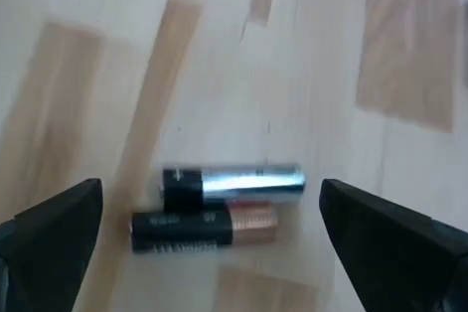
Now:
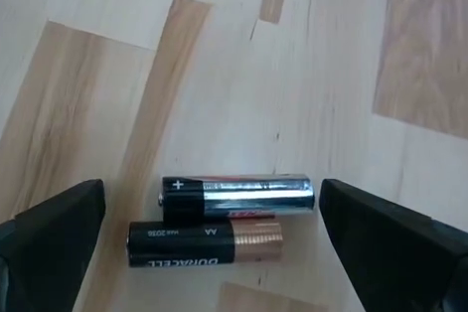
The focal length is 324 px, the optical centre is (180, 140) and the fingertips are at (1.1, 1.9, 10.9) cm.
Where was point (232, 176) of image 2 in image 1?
[228, 167]
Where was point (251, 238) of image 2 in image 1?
[248, 225]
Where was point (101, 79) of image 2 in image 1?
[101, 77]
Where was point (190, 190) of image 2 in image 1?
[189, 181]
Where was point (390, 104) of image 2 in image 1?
[371, 100]
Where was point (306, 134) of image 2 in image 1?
[295, 127]
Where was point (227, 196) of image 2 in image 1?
[224, 186]
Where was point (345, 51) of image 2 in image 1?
[329, 49]
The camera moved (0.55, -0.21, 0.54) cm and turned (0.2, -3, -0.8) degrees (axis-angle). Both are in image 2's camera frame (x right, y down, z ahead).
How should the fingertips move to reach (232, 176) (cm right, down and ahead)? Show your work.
In image 1: (228, 167)
Lens distortion: small
Corrected for the turn = (228, 167) rotated by (-0.2, 3, 0.8) degrees = (245, 169)
Disparity in x = 245 - 232 = 13 px
Pixels from centre = 245 - 180 = 65 px
Depth = (focal length * move right - pixels from centre * move ahead) / disparity = (324 * 0.55 - 65 * 0.54) / 13 = (178.2 - 35.1) / 13 = 143.1 / 13 = 11.0 cm
Right of the camera = (x - centre x) * depth / focal length = (232 - 180) * 11.0 / 324 = 1.8 cm
Down from the camera = (y - centre y) * depth / focal length = (176 - 140) * 11.0 / 324 = 1.2 cm
From the fingertips = (right, down, depth) - fingertips = (1.8, 1.2, 11.0) - (1.1, 1.9, 10.9) = (0.7, -0.7, 0.1) cm
If I closed now, would that point be between the fingertips? yes
